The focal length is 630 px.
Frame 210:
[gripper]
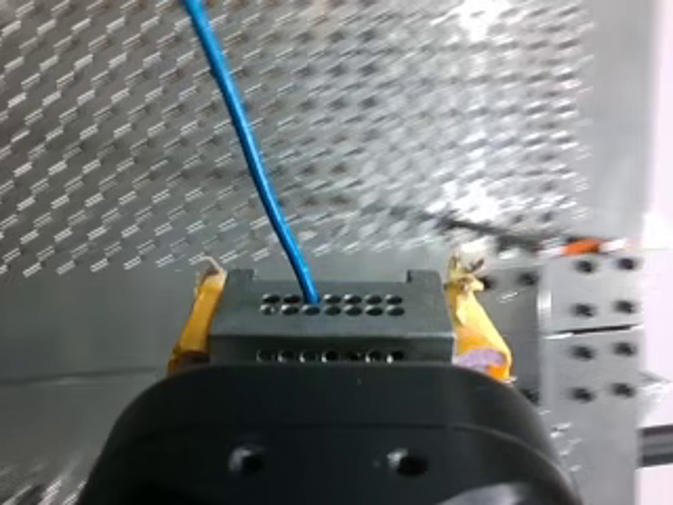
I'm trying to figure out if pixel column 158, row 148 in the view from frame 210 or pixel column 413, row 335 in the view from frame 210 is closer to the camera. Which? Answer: Comparing how far pixel column 158, row 148 in the view from frame 210 and pixel column 413, row 335 in the view from frame 210 are from the camera, the nearer is pixel column 413, row 335 in the view from frame 210.
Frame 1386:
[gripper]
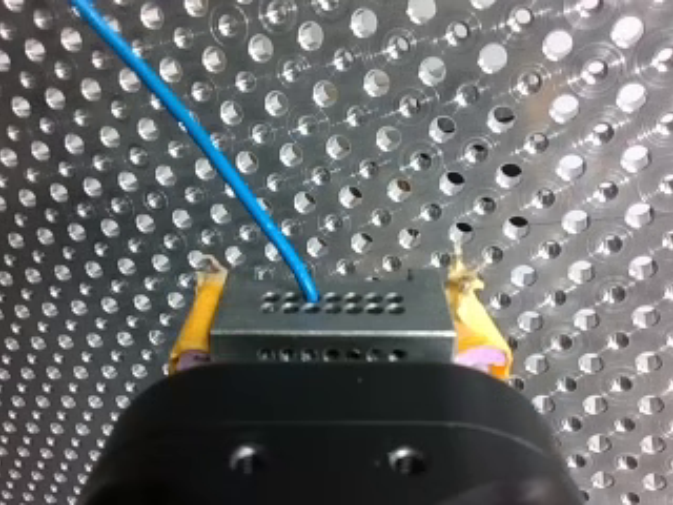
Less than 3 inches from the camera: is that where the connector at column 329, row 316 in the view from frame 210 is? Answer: no
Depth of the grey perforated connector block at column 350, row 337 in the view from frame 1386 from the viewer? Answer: Measured from the camera, the grey perforated connector block at column 350, row 337 in the view from frame 1386 is 4.3 inches away.
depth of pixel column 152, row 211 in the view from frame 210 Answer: Judging by eye, pixel column 152, row 211 in the view from frame 210 is 15.5 inches from the camera.
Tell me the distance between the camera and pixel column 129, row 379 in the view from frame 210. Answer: The camera sees pixel column 129, row 379 in the view from frame 210 at a depth of 16.0 inches.
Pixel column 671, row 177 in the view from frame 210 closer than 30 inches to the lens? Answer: yes
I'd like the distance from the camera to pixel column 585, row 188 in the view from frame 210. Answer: Pixel column 585, row 188 in the view from frame 210 is at a depth of 16.9 inches.
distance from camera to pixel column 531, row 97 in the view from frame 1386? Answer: Measured from the camera, pixel column 531, row 97 in the view from frame 1386 is 8.3 inches away.
